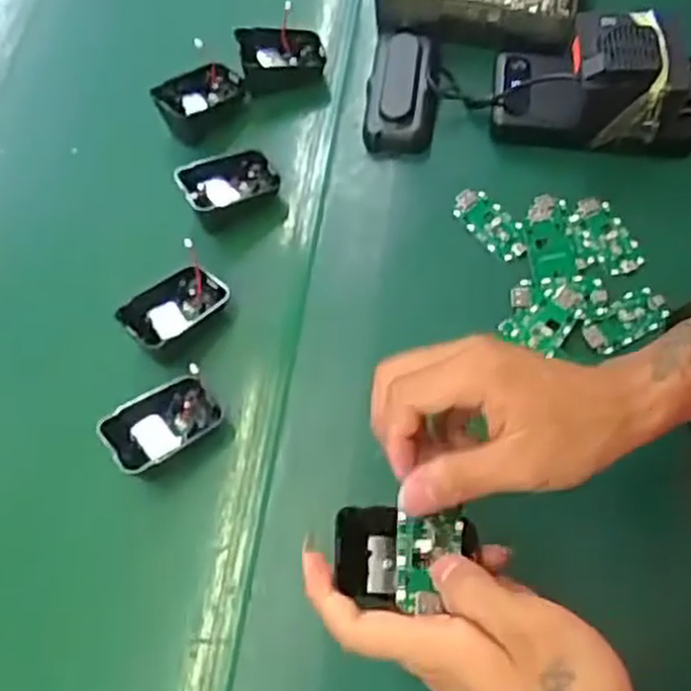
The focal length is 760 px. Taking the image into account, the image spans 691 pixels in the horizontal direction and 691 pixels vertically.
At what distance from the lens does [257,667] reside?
44.6 cm

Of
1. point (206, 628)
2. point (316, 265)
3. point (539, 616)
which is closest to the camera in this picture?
point (539, 616)

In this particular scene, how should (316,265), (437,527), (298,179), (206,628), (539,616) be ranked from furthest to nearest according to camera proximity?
(298,179) > (316,265) > (206,628) > (437,527) > (539,616)

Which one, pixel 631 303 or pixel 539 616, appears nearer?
pixel 539 616

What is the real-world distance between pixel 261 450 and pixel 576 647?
256mm

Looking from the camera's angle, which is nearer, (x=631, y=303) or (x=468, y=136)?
(x=631, y=303)

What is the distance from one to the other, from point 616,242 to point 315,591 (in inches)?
13.56

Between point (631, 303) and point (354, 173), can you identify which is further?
point (354, 173)

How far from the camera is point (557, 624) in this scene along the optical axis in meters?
0.31

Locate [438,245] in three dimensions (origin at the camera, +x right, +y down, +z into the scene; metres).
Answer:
(0.068, -0.072, 0.548)

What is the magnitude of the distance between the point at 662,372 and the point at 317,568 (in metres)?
0.19

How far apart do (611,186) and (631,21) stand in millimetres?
120

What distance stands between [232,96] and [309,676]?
422 mm

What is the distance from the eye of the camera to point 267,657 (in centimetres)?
44.8

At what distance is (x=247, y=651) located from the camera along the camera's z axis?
448mm

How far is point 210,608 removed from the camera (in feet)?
1.58

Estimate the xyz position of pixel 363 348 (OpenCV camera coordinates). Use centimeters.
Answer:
(1.3, 0.1, 52.1)

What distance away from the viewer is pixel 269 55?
612mm

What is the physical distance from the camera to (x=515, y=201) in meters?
0.58

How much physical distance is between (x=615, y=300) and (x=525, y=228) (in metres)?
0.08

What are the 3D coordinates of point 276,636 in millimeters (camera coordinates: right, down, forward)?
(-39, 168, 453)

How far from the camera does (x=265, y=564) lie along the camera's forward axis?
0.47 meters

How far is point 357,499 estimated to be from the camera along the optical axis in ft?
1.62
